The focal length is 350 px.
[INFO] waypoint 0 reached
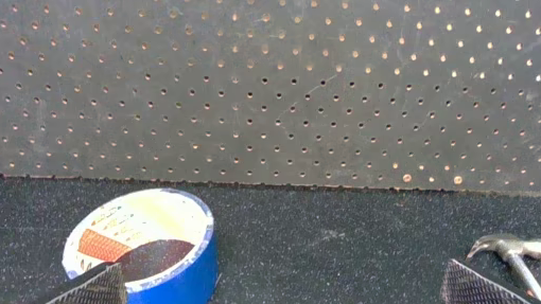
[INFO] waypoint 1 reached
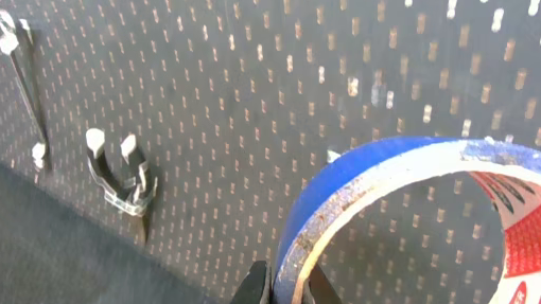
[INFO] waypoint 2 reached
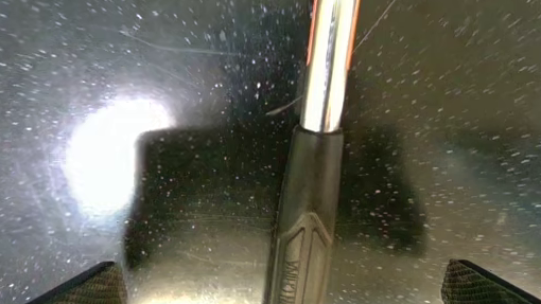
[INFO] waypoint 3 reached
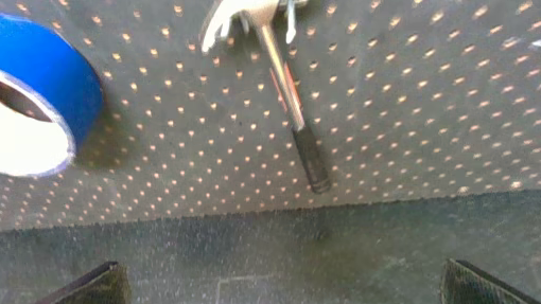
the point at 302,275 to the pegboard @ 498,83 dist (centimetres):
23.8
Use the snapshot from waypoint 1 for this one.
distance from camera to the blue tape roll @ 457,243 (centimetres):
24.4
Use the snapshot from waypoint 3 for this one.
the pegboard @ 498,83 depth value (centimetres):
24.3
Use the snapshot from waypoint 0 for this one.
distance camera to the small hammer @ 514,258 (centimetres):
25.5
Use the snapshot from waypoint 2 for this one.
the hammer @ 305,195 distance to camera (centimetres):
8.6
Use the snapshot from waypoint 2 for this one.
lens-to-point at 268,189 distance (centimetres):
9.7
